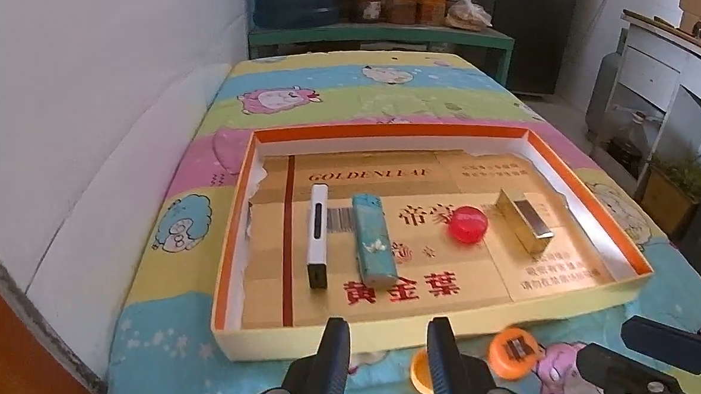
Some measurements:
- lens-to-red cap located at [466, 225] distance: 0.273 m
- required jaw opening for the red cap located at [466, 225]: 0.028 m
